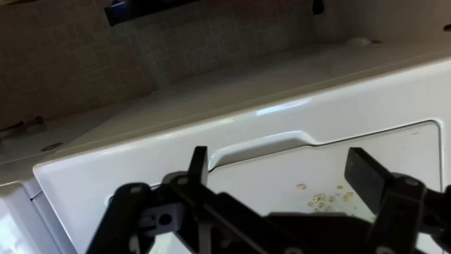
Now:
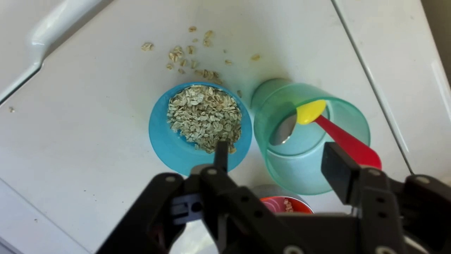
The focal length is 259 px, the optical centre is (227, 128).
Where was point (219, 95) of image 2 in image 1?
hidden
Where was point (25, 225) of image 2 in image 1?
out of view
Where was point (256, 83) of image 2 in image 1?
hidden
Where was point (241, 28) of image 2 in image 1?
hidden
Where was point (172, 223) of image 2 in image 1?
on the gripper
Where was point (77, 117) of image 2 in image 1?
hidden
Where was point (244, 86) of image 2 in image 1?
hidden
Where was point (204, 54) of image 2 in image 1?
[339, 205]
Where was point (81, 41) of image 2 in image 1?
[254, 167]
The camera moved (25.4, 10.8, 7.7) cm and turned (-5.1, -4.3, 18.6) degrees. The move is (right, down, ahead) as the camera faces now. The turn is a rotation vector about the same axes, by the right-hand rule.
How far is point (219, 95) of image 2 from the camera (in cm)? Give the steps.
In image 1: hidden, so can't triangulate
Depth ≈ 30.5 cm
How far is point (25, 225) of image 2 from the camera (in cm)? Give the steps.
In image 1: out of view, so can't triangulate
Depth ≈ 41.4 cm
